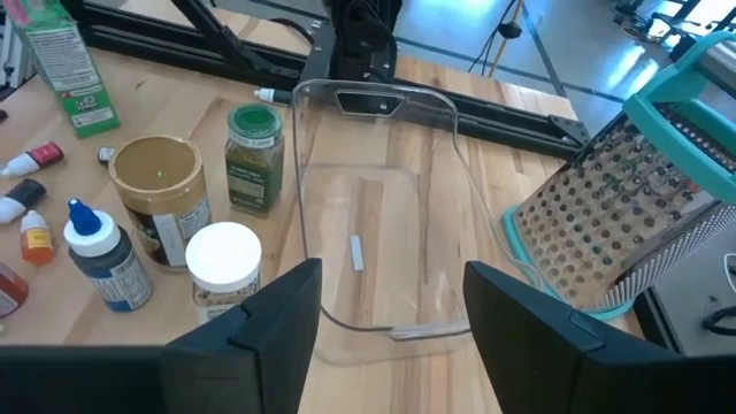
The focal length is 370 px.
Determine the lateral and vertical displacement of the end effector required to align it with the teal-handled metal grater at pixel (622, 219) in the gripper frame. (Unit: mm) 211 millimeters right / 64 millimeters down
